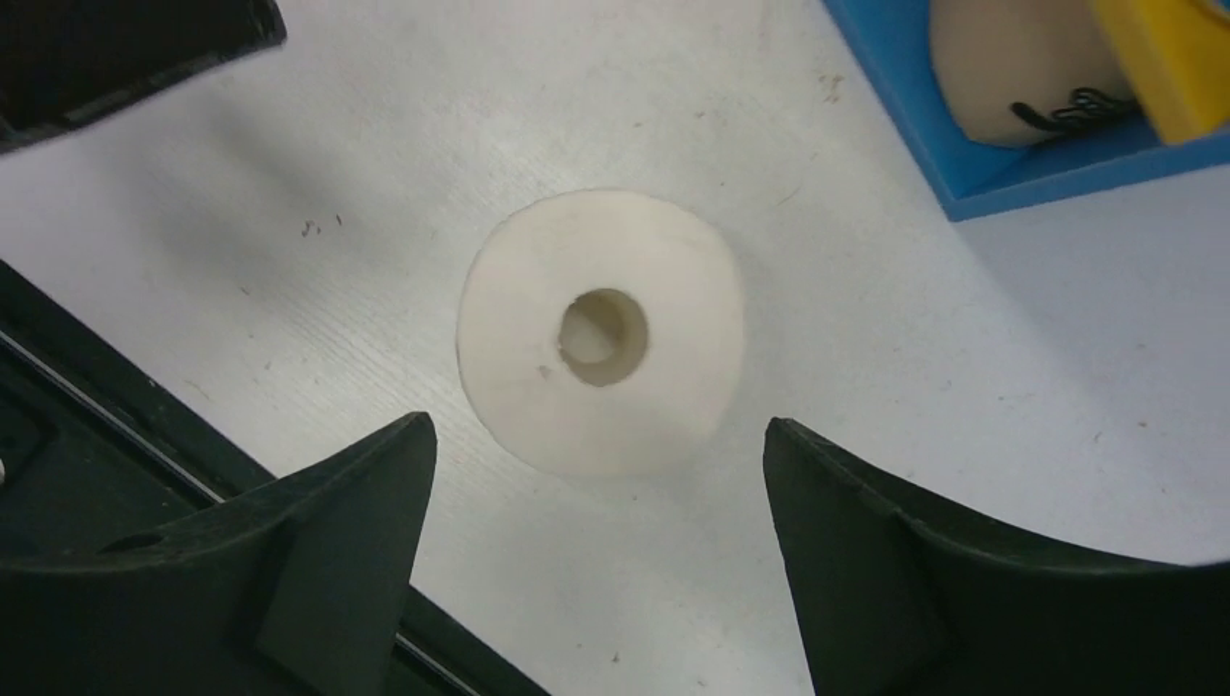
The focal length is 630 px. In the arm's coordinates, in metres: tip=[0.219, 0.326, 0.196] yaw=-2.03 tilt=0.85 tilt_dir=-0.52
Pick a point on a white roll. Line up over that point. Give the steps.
White roll: pixel (599, 319)
Going straight down, the gripper lands at: (585, 389)
Error right in the image: about 0.005 m
Error up in the image: about 0.026 m
Image right, in the arm's axes = (cos(yaw), sin(yaw)) = (cos(-2.03), sin(-2.03)) = (-0.443, -0.896)
Image up, in the arm's axes = (-sin(yaw), cos(yaw)) = (0.896, -0.443)
Move = error right * image right + error up * image up = 0.005 * (-0.443, -0.896) + 0.026 * (0.896, -0.443) = (0.021, -0.016) m
Goal = tip + move = (0.219, 0.326) + (0.021, -0.016) = (0.240, 0.310) m
Length of the move = sqrt(0.021^2 + (-0.016)^2) = 0.026 m
Lined up before moving (within 0.02 m)? 0.026 >= 0.02, so no
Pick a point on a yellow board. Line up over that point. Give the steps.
Yellow board: pixel (1168, 35)
Going straight down, the gripper lands at: (585, 389)
Error right in the image: about 0.188 m
Error up in the image: about 0.119 m
Image right, in the arm's axes = (cos(yaw), sin(yaw)) = (cos(-2.03), sin(-2.03)) = (-0.443, -0.896)
Image up, in the arm's axes = (-sin(yaw), cos(yaw)) = (0.896, -0.443)
Move = error right * image right + error up * image up = 0.188 * (-0.443, -0.896) + 0.119 * (0.896, -0.443) = (0.023, -0.221) m
Goal = tip + move = (0.219, 0.326) + (0.023, -0.221) = (0.242, 0.105) m
Length of the move = sqrt(0.023^2 + (-0.221)^2) = 0.222 m
Lined up before moving (within 0.02 m)? 0.222 >= 0.02, so no
